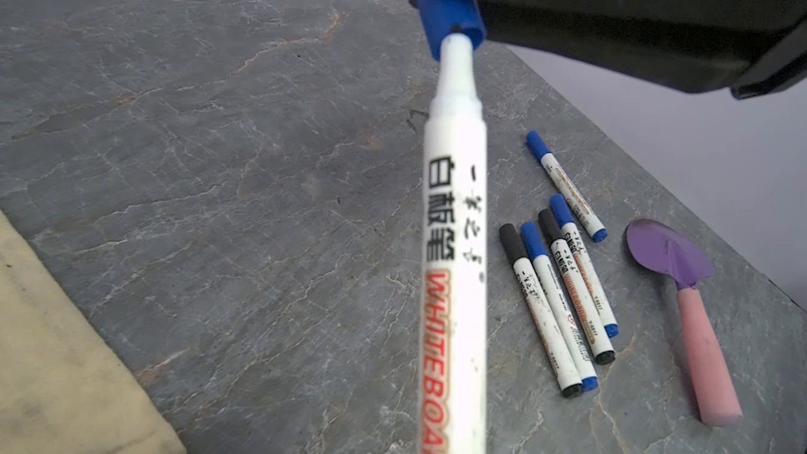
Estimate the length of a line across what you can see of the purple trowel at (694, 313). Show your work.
Physical size ≈ 18.7 cm
Edges: (655, 221), (740, 420)
Size in the image = √((740 − 655)² + (420 − 221)²) = 216 px
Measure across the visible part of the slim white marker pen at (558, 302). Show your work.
Physical size ≈ 13.6 cm
Edges: (526, 223), (594, 390)
Size in the image = √((594 − 526)² + (390 − 223)²) = 180 px
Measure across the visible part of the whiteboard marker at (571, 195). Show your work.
Physical size ≈ 13.5 cm
Edges: (528, 134), (603, 240)
Size in the image = √((603 − 528)² + (240 − 134)²) = 130 px
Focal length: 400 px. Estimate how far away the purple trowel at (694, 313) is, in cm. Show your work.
Distance = focal length × physical size / size in the image = 400 × 18.7 / 216 = 34.6 cm
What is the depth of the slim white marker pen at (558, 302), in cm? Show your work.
Distance = focal length × physical size / size in the image = 400 × 13.6 / 180 = 30.2 cm
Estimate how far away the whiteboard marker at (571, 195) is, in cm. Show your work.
Distance = focal length × physical size / size in the image = 400 × 13.5 / 130 = 41.5 cm
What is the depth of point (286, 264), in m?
0.261
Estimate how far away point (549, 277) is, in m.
0.312
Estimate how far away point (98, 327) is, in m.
0.206
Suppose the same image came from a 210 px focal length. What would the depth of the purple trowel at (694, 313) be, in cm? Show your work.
Distance = focal length × physical size / size in the image = 210 × 18.7 / 216 = 18.2 cm
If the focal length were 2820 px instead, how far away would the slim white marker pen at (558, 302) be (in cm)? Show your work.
Distance = focal length × physical size / size in the image = 2820 × 13.6 / 180 = 213.1 cm
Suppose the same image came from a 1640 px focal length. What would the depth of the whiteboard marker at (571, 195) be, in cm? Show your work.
Distance = focal length × physical size / size in the image = 1640 × 13.5 / 130 = 170.3 cm
